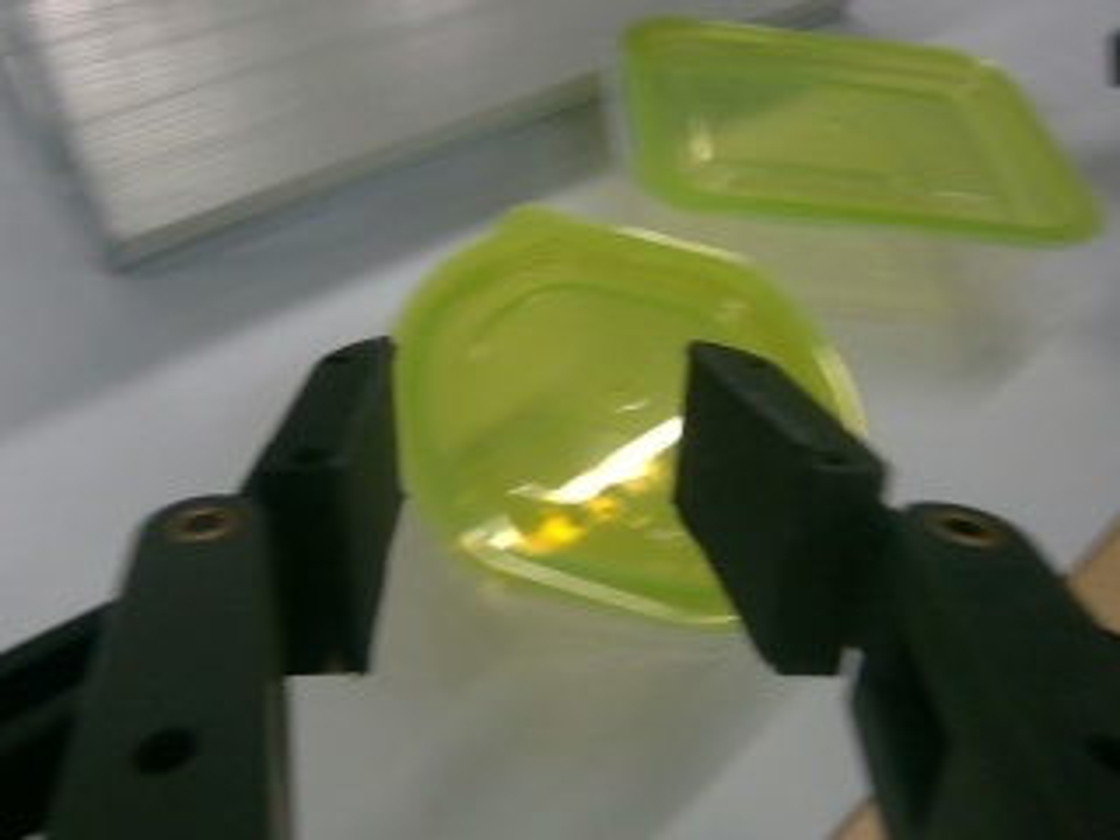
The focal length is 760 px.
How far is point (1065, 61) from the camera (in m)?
0.404
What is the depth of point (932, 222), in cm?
24.0
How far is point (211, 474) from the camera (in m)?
0.210
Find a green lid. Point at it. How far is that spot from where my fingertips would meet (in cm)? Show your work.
Where the fingertips would meet: at (558, 433), depth ≈ 11.2 cm
Green lid: at (792, 124), depth ≈ 26.4 cm
Ahead = object depth - fingertip depth = 26.4 - 11.2 = 15.2 cm
Right of the fingertips ≈ 9.6 cm
Down from the fingertips ≈ -10.6 cm
Distance = √(ahead² + right² + down²) = √(15.2² + 9.6² + (-10.6)²) = 20.9 cm
